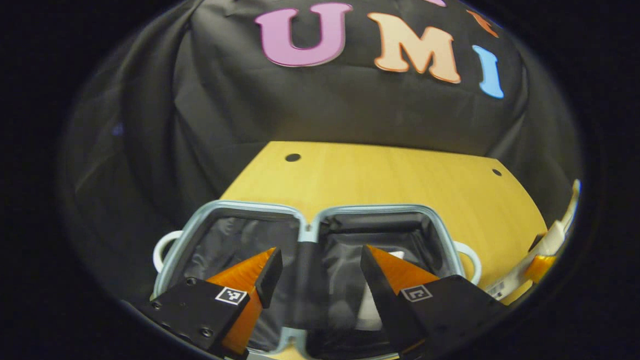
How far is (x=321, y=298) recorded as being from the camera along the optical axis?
0.637 ft

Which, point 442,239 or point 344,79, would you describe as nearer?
point 442,239

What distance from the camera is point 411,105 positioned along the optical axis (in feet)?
1.759

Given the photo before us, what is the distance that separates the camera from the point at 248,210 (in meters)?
0.310

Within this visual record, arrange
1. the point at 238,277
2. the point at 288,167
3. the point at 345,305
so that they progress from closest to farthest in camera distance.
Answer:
1. the point at 238,277
2. the point at 345,305
3. the point at 288,167

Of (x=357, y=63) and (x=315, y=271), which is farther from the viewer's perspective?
(x=357, y=63)

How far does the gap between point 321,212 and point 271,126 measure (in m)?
0.560

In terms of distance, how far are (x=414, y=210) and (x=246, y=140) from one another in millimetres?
742

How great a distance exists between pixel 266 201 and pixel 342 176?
0.232 m

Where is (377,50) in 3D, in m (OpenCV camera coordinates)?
(0.193, -0.490, 0.404)

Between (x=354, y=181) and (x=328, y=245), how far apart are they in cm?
25.2

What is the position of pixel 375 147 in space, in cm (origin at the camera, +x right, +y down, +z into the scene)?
(22.6, -15.0, 67.8)

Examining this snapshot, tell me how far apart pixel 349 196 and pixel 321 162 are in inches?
7.82

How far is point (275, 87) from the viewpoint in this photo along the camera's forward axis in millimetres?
561

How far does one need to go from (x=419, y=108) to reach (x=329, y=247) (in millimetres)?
622

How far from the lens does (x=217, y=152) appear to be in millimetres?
719

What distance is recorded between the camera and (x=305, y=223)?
276 millimetres

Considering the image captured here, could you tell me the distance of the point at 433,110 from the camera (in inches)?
20.85

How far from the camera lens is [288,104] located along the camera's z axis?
613mm

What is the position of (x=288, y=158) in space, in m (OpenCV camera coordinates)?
(-0.114, -0.088, 0.616)

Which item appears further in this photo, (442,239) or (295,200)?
(295,200)

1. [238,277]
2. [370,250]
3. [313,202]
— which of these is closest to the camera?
[238,277]

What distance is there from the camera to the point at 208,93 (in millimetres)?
551
